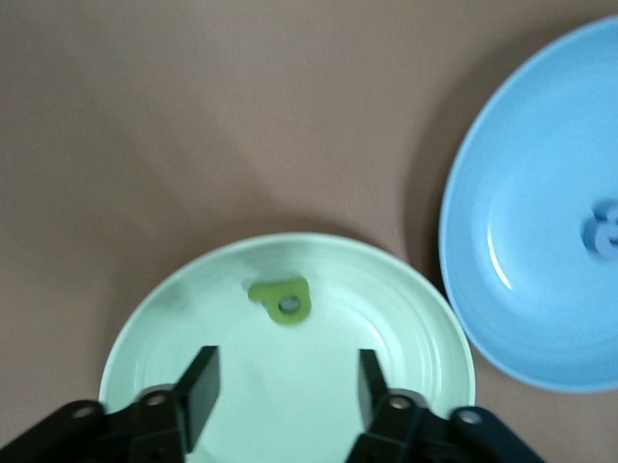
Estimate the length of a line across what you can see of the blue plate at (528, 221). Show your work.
Actual span: about 16.8 cm
Opposite edges: (528, 61), (528, 382)
Span in pixels = 382 - 61 = 321 px
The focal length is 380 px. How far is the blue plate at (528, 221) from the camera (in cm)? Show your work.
Depth = focal length * actual span / span in pixels = 380 * 16.8 / 321 = 19.9 cm
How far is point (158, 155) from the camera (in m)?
0.185
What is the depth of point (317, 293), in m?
0.202
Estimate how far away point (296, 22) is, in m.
0.179
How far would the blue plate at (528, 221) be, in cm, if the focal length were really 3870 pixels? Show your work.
Depth = focal length * actual span / span in pixels = 3870 * 16.8 / 321 = 202.5 cm
